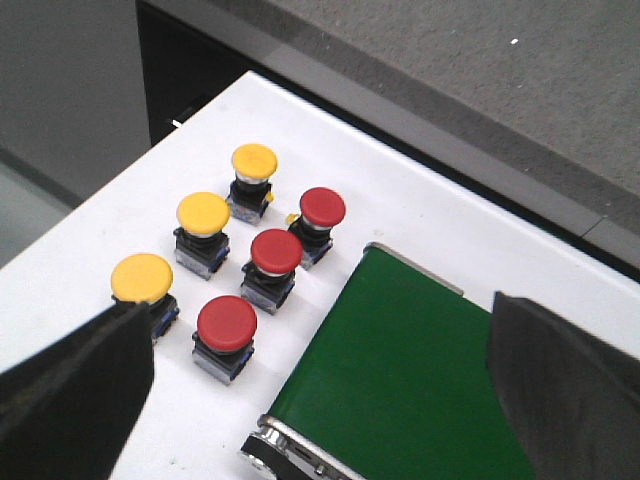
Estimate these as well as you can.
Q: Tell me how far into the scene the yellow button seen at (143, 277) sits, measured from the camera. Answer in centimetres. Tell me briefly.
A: About 32.2 cm from the camera.
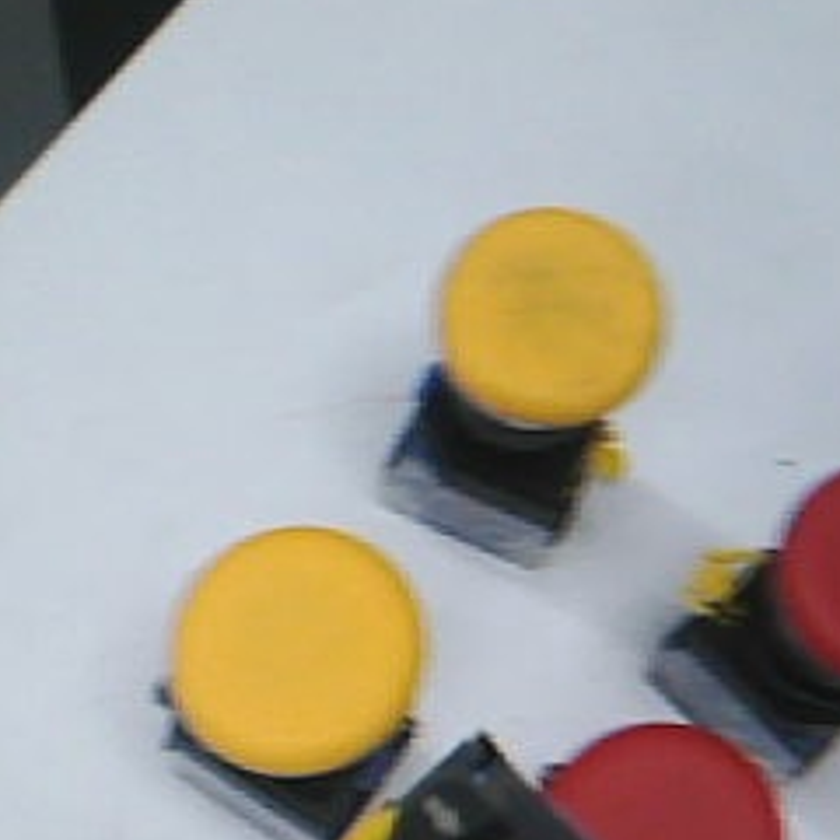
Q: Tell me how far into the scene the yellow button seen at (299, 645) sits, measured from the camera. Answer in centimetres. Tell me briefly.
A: About 25.3 cm from the camera.
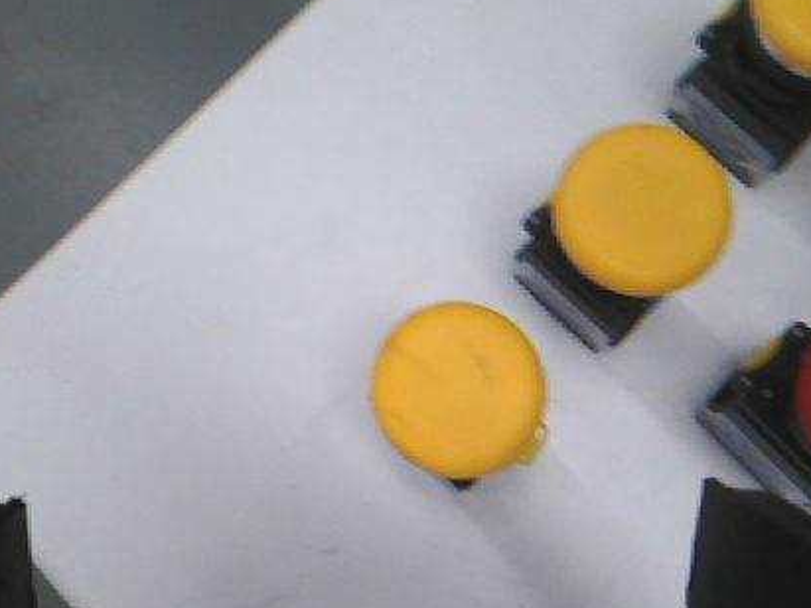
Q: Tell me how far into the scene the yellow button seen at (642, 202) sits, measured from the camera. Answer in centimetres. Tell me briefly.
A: About 21.1 cm from the camera.
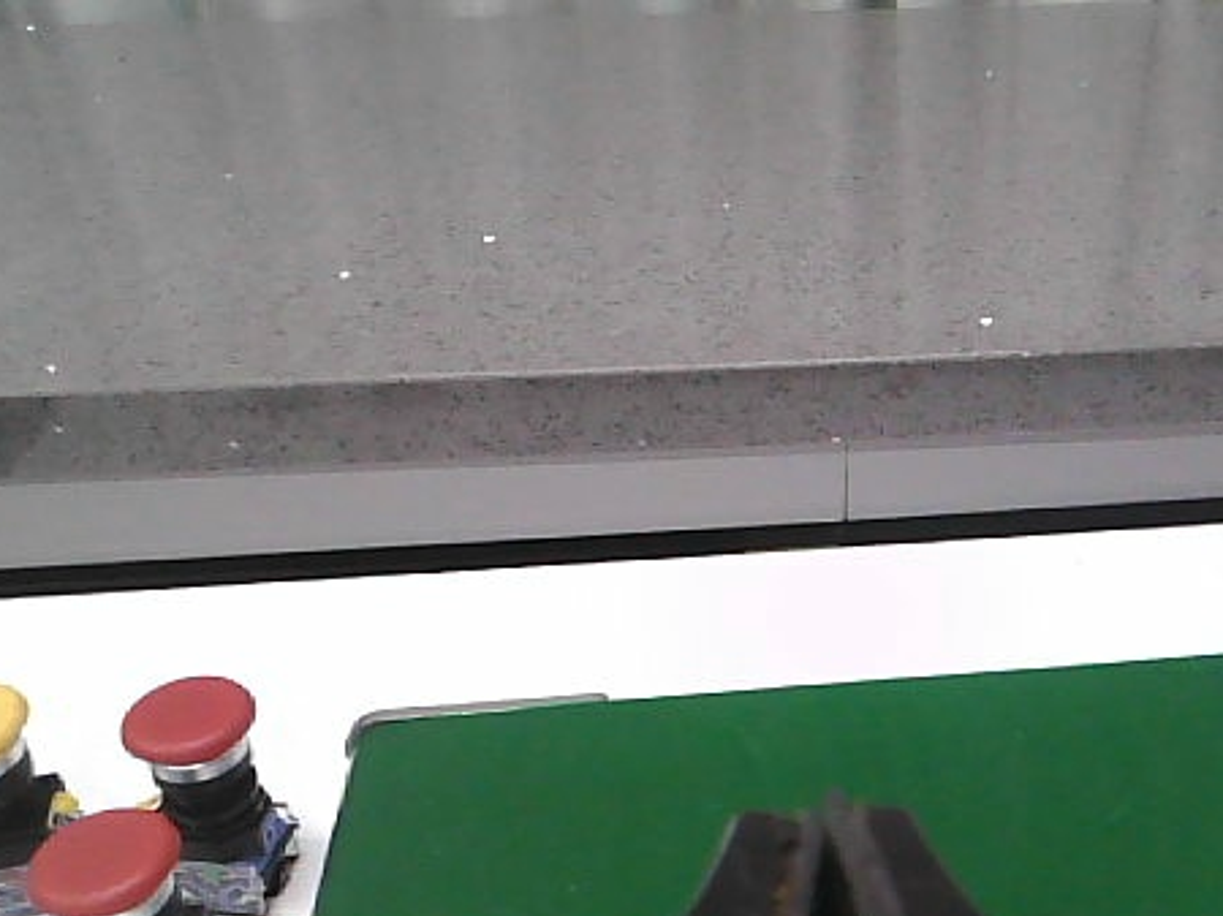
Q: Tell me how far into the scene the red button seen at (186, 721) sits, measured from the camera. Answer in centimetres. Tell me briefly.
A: About 40.7 cm from the camera.
